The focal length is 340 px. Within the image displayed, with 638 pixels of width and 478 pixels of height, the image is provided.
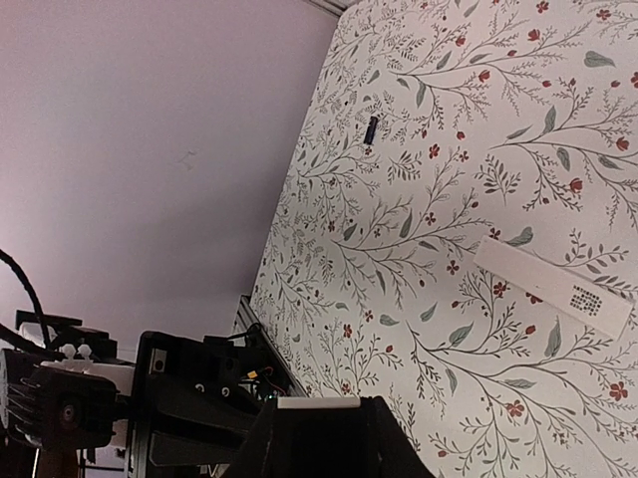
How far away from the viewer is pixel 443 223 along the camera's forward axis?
1.097 feet

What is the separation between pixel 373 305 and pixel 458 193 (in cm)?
16.6

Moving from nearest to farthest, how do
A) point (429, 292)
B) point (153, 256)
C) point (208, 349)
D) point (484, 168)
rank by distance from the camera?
1. point (208, 349)
2. point (484, 168)
3. point (429, 292)
4. point (153, 256)

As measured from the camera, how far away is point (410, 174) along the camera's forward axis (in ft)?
1.283

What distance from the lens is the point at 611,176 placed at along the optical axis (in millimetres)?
189

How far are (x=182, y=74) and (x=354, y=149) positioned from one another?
39.6 centimetres

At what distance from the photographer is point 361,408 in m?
0.070

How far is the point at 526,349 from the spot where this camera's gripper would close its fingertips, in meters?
0.217

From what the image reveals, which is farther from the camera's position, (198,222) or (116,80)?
(198,222)

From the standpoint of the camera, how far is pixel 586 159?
8.24 inches

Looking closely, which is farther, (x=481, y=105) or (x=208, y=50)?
(x=208, y=50)

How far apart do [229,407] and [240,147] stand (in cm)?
62.4

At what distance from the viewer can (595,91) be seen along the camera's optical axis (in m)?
0.201

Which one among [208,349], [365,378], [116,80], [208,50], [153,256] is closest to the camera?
[208,349]

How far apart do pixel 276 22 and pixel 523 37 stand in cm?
56.1

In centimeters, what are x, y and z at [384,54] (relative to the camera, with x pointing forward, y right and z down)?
(48.0, 10.1, -29.0)

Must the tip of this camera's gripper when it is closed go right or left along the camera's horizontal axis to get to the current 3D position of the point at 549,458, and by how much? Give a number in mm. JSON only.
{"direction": "right", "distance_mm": 175}

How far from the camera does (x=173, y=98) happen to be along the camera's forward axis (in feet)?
1.985

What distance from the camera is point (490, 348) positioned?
25.8 cm

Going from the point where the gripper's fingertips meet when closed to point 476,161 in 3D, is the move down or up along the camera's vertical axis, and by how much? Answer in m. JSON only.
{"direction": "up", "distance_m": 0.128}

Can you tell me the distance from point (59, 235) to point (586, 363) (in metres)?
0.838

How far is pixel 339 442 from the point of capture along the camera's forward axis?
0.063 meters

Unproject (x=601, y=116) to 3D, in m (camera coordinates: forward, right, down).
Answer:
(0.198, 0.227, -0.098)

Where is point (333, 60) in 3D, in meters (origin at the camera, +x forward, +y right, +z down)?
(0.633, 0.026, -0.362)

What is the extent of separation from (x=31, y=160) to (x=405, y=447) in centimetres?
76.7

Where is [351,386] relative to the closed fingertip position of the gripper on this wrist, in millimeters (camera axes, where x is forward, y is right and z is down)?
(310, 38, 137)

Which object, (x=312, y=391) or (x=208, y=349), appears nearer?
(x=208, y=349)
